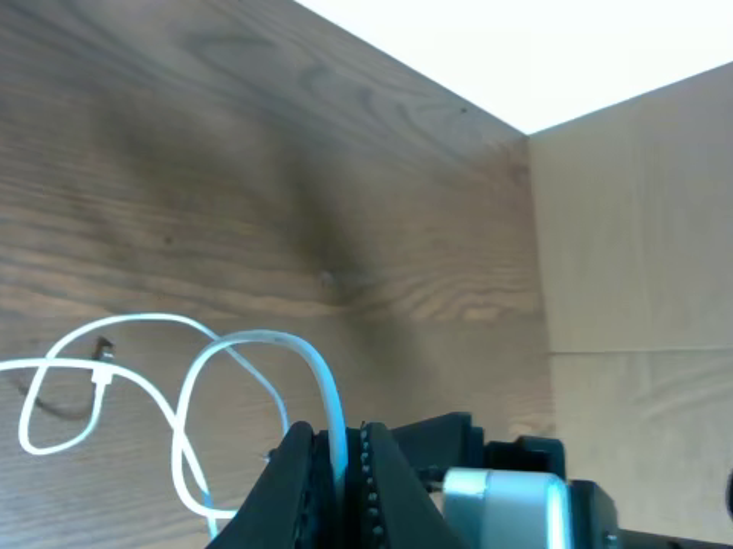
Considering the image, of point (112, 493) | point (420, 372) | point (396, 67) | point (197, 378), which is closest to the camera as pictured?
point (112, 493)

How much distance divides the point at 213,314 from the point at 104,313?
0.294 ft

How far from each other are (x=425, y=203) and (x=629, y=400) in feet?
1.55

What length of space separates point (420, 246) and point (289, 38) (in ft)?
0.96

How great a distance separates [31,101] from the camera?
0.33 m

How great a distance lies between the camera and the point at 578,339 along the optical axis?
0.87 m

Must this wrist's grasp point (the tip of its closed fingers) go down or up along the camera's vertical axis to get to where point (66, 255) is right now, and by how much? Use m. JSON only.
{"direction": "up", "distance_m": 0.047}

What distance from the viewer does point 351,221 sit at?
1.841ft

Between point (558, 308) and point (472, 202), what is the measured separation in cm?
27.6

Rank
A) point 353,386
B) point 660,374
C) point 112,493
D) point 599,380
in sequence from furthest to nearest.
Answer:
point 599,380 → point 660,374 → point 353,386 → point 112,493

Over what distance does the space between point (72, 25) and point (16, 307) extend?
216 millimetres

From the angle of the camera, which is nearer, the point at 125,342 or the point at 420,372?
the point at 125,342

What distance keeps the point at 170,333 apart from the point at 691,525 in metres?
0.80

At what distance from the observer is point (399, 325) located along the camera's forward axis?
600 mm

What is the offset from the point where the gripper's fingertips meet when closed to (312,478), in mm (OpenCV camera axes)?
(-2, -3, -19)

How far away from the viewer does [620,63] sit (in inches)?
29.31

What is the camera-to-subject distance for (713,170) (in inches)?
29.71

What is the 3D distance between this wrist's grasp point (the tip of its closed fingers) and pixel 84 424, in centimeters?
31.3

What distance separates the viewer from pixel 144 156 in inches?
15.34

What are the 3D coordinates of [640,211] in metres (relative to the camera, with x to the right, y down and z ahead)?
(0.438, -0.102, 0.816)

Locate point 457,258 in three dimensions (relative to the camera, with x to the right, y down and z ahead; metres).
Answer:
(0.128, -0.023, 0.717)

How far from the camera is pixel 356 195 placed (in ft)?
1.88

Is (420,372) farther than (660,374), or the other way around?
(660,374)

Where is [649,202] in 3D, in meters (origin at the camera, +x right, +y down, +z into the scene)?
(0.448, -0.115, 0.808)

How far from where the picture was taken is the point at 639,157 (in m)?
0.82

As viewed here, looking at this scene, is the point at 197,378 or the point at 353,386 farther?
the point at 353,386

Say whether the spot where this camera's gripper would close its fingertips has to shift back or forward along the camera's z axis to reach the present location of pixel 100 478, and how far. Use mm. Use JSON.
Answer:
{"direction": "forward", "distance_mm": 240}
